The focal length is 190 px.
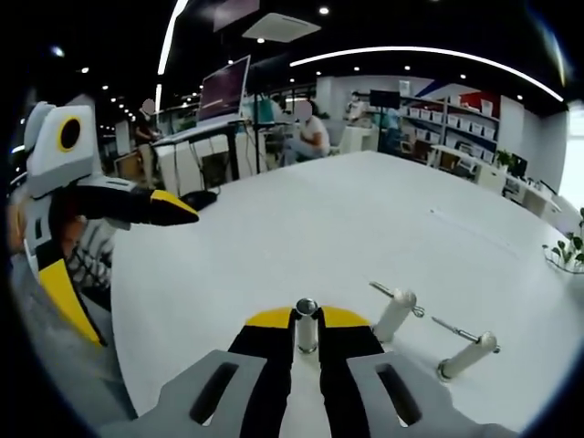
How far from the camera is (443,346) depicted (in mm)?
126

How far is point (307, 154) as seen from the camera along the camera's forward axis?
7.142 ft

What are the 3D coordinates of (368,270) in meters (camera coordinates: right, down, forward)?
(0.085, 0.062, 0.234)

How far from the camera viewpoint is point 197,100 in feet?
13.40

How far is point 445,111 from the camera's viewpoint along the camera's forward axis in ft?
10.46

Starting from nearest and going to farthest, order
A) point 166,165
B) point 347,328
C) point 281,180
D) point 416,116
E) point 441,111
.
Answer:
point 347,328, point 281,180, point 166,165, point 441,111, point 416,116

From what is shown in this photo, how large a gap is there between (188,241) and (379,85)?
619.9 centimetres

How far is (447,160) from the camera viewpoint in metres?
3.37

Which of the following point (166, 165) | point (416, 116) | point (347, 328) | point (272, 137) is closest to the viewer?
point (347, 328)

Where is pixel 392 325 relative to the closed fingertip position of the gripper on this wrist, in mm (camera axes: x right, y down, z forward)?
(69, 21, 1)

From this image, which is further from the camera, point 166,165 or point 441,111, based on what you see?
point 441,111

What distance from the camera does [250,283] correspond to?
21.7 centimetres

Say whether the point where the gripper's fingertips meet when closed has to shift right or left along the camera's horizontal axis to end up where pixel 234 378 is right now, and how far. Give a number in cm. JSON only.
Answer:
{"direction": "left", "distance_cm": 2.5}

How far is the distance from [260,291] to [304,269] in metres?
0.06

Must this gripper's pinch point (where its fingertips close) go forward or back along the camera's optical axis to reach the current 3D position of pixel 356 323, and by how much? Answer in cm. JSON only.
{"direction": "back", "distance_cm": 4.2}

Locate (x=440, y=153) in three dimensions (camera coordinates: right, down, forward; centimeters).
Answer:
(320.7, -159.0, 344.1)

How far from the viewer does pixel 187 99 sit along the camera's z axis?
3861 mm

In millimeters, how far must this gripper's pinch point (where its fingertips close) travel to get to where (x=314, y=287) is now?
88

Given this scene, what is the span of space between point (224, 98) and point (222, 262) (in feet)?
2.06

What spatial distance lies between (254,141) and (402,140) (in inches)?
143.79

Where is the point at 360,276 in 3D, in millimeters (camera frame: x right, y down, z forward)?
(73, 68, 225)

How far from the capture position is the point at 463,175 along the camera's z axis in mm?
3006

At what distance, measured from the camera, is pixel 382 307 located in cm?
18.3

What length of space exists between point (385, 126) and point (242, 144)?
319.8 cm

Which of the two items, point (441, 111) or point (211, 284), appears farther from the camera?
point (441, 111)

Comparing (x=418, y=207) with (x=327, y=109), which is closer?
(x=418, y=207)

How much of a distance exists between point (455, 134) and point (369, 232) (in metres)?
5.16
